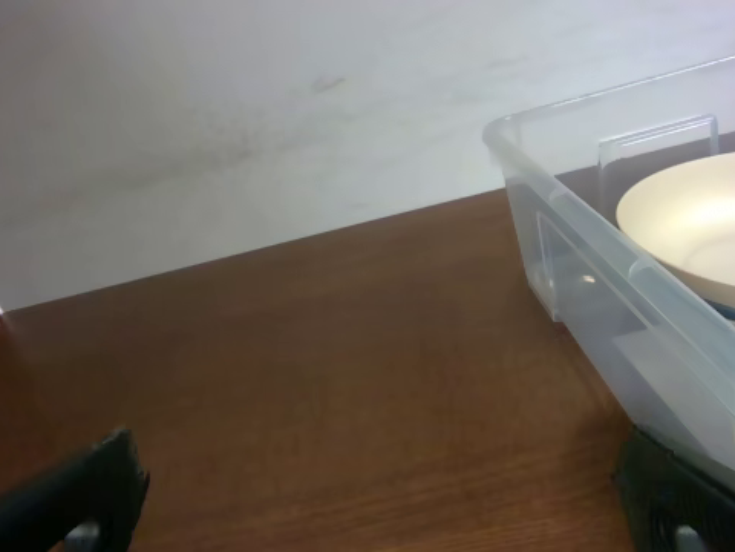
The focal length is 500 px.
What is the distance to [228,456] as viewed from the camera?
1.154 ft

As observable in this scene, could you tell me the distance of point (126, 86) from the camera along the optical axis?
0.568 metres

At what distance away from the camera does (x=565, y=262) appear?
1.037 feet

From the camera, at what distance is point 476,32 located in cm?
54.0

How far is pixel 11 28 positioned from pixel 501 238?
1.871ft

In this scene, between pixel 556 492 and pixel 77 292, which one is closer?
pixel 556 492

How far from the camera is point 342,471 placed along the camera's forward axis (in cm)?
31.3

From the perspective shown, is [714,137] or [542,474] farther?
[714,137]

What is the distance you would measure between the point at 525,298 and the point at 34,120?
58.2 cm

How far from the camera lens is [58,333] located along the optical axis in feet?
1.959

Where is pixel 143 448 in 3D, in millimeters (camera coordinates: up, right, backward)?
(-132, -171, -383)

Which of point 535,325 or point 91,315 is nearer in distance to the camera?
point 535,325

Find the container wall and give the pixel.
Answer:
[613, 267]

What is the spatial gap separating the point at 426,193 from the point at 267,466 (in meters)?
0.398

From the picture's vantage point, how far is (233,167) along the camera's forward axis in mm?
609

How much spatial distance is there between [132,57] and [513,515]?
22.81 inches

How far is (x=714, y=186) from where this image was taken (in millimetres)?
366

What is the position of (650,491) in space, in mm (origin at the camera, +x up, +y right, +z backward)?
(-37, 48, -82)
